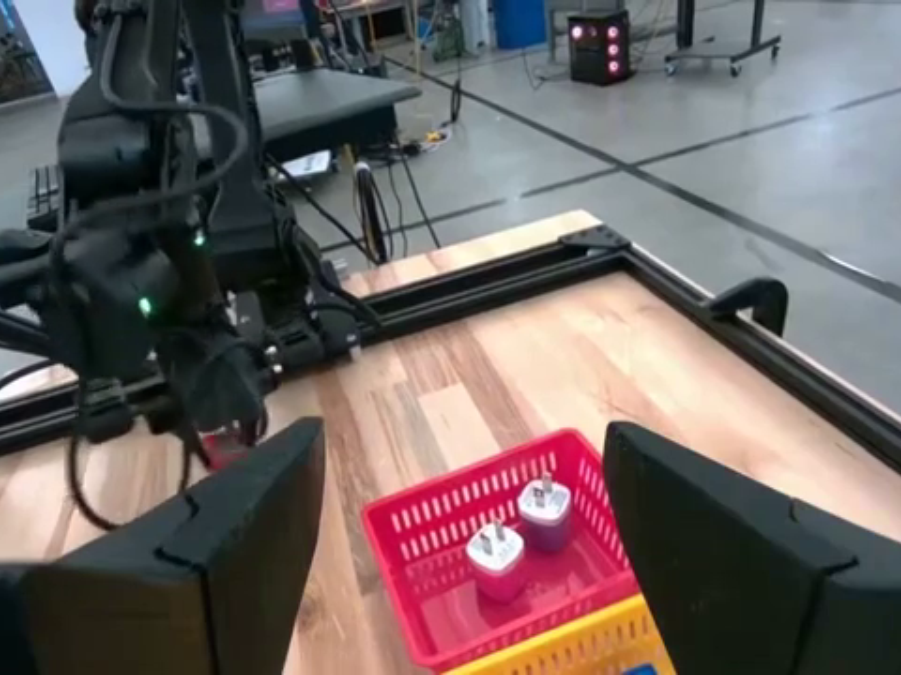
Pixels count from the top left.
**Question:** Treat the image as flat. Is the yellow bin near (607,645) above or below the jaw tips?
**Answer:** The yellow bin near (607,645) appears below the jaw tips in the image.

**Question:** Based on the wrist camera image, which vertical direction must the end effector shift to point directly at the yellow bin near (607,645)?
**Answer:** In the camera picture, the vertical way to aim at the yellow bin is down.

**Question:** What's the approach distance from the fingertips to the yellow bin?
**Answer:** Along the gripper's pointing direction, the yellow bin lies ahead of the fingertips by 0.130 meters.

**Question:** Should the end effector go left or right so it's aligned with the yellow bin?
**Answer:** To bring the tool in line with the yellow bin, nudge it right.

